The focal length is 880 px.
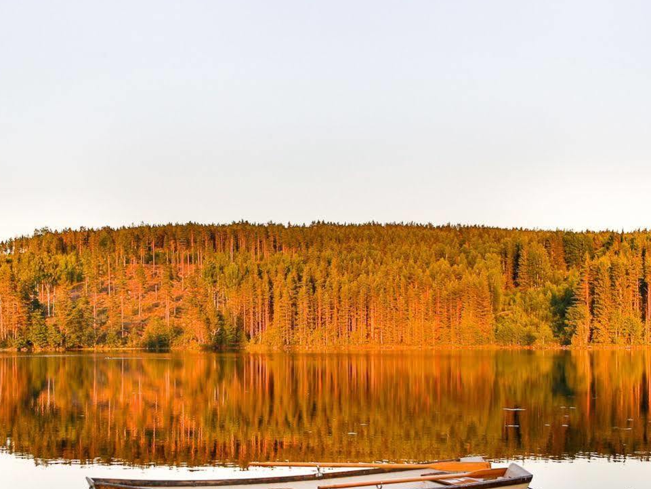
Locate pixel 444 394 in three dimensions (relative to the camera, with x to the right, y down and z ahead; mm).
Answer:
(6895, 8808, 51228)

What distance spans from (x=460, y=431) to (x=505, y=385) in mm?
26694

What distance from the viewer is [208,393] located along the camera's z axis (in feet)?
176

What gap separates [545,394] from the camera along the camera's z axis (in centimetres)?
5130

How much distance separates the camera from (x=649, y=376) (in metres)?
70.5

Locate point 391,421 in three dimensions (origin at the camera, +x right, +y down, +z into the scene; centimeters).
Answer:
(277, 751, 3688)

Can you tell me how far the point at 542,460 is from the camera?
86.8ft

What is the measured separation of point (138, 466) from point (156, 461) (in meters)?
1.00

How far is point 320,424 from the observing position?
35.7 meters

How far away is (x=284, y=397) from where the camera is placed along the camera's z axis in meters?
50.1

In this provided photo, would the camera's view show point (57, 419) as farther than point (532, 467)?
Yes

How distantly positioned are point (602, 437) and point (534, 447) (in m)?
4.03

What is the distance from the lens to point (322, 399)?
1908 inches

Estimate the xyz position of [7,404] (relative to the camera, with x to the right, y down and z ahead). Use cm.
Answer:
(-1746, 881, 4693)

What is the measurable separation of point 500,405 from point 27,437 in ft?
74.4

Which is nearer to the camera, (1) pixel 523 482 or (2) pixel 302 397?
(1) pixel 523 482

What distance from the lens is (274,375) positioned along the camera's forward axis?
75013 millimetres

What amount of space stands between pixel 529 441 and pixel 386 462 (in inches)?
352

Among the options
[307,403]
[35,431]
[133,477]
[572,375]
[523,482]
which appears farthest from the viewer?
[572,375]

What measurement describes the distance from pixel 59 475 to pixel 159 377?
49.2m

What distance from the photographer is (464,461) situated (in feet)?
59.9

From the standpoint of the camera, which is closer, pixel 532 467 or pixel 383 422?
pixel 532 467

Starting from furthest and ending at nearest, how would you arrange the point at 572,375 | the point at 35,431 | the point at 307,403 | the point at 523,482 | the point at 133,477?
1. the point at 572,375
2. the point at 307,403
3. the point at 35,431
4. the point at 133,477
5. the point at 523,482
